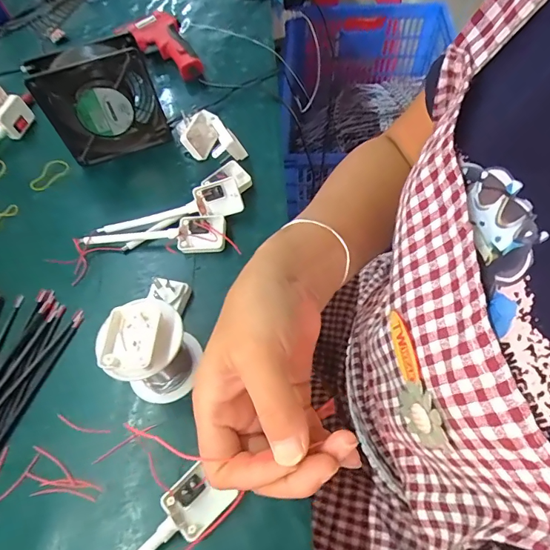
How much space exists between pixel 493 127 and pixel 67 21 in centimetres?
66.1

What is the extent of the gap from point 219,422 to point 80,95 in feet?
1.295

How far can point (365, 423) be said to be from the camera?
36.6 cm

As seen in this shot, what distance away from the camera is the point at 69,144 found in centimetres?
49.3

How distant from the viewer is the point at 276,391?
0.200 meters

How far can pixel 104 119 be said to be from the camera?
18.66 inches

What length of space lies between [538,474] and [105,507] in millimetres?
293

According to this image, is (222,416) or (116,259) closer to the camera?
(222,416)

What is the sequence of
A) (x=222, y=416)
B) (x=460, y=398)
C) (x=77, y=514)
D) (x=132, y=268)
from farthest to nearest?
(x=132, y=268) → (x=77, y=514) → (x=222, y=416) → (x=460, y=398)

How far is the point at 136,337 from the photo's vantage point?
309 mm

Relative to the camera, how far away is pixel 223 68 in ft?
1.960

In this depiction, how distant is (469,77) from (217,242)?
271 millimetres

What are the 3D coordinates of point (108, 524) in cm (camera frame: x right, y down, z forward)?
(-12.3, 18.5, 30.6)

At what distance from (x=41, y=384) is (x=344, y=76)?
50.64 inches

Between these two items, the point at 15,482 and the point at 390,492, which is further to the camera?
the point at 390,492

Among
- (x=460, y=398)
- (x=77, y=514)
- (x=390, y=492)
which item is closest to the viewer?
(x=460, y=398)

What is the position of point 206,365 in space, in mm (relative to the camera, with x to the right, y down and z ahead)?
(-37, 48, 220)

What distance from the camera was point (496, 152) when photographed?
7.56 inches

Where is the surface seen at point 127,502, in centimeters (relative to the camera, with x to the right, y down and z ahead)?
(-11.2, 17.2, 31.3)

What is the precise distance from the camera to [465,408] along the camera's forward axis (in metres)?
0.182

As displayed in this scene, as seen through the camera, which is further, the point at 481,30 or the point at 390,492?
the point at 390,492

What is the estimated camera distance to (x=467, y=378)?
0.179m

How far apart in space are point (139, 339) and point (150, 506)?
4.93 inches
